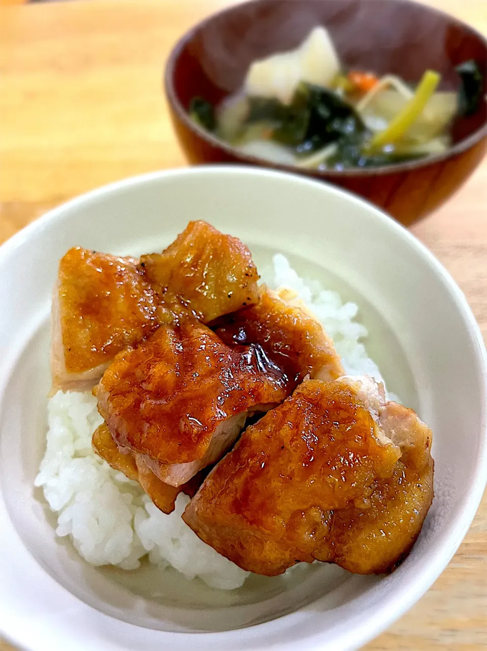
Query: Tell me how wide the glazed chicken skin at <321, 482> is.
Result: In reality, the glazed chicken skin at <321, 482> is 2.4 inches wide.
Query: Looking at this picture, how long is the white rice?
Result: At full length, the white rice measures close to 4.0 inches.
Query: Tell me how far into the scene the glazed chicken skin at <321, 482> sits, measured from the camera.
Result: Measured from the camera, the glazed chicken skin at <321, 482> is 7.8 inches away.
